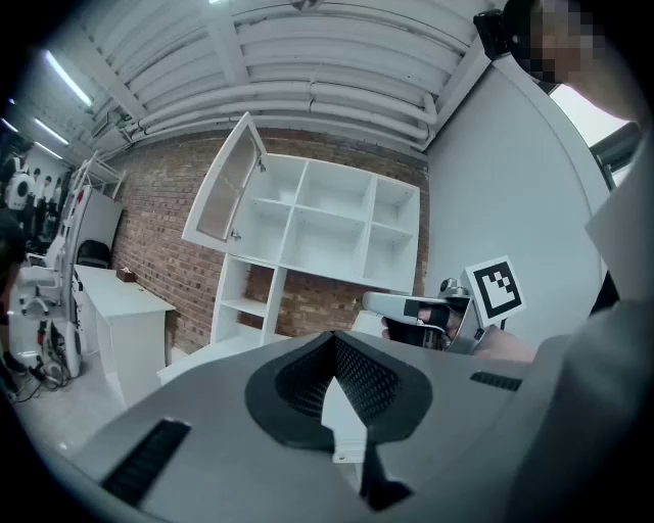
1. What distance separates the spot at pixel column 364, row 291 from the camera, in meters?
1.034 metres
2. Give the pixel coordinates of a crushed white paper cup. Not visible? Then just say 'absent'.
absent
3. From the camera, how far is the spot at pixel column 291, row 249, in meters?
0.931 metres
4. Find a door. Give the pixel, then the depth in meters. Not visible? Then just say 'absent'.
column 226, row 184, 0.576 metres
